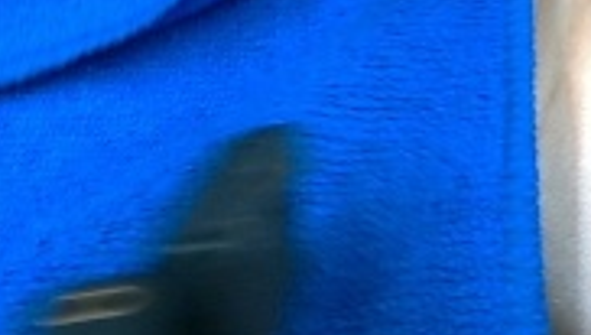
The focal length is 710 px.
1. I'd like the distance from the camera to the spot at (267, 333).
approx. 0.084 metres
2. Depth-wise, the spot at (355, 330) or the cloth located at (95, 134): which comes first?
the spot at (355, 330)
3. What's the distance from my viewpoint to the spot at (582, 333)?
approx. 0.109 metres
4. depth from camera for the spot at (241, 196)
approx. 0.085 metres
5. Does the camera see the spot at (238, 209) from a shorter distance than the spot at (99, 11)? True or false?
true
